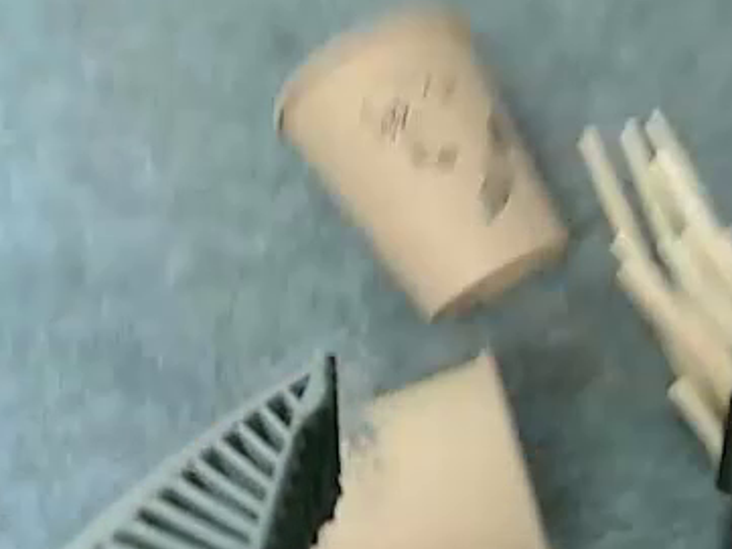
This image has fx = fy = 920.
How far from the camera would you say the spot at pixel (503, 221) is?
Approximately 10.7in.

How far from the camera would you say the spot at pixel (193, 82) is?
Approximately 13.5in.

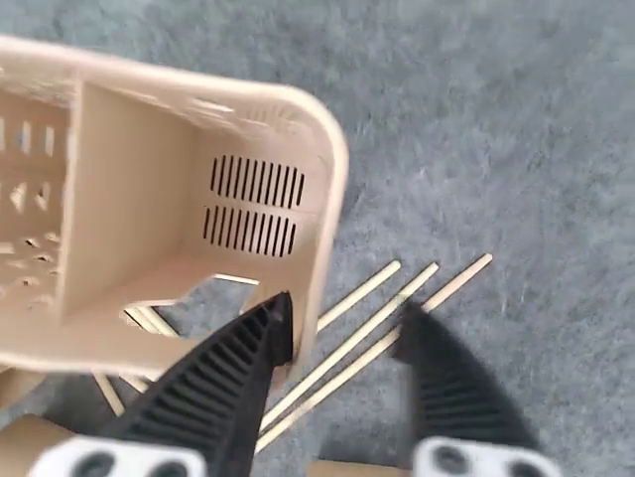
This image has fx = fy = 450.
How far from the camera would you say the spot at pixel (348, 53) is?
Approximately 9.9in.

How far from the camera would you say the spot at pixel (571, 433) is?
Approximately 10.5in.

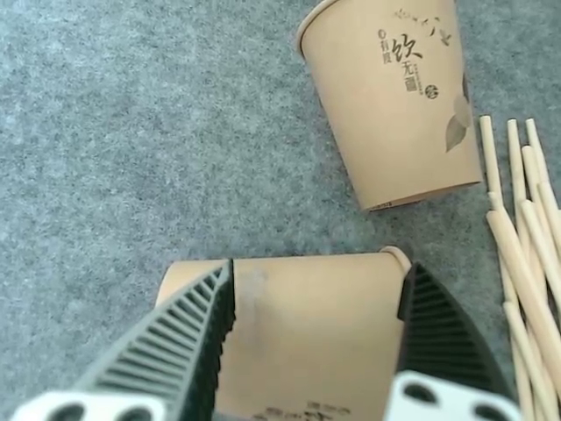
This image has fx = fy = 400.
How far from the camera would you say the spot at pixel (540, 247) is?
Approximately 7.5in.

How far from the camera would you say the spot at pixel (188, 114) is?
Approximately 8.0in.

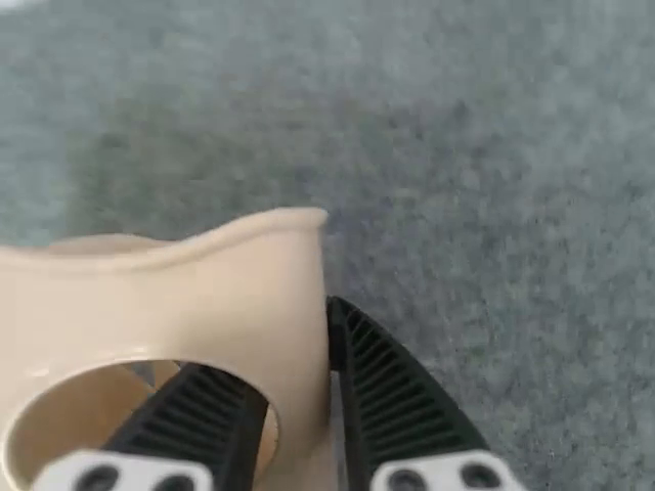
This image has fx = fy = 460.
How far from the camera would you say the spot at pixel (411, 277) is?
Approximately 8.2in.

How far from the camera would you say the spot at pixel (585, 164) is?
Approximately 8.1in.

